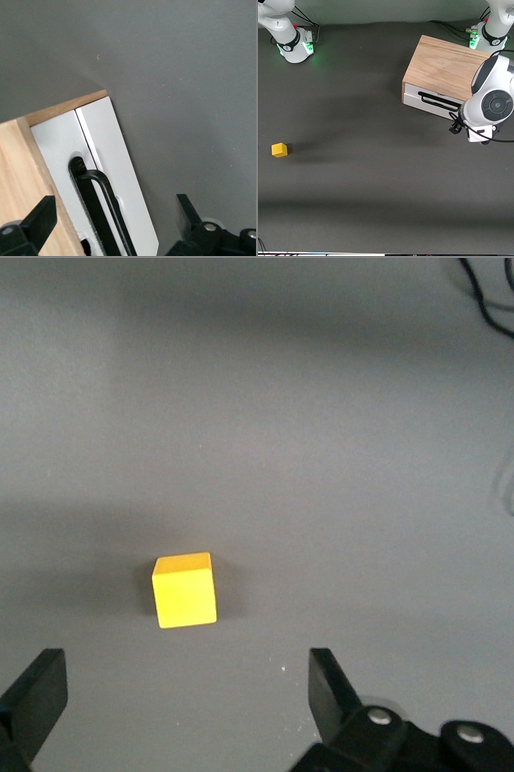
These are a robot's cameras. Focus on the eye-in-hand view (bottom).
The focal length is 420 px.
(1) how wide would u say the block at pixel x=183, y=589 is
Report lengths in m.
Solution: around 0.052 m
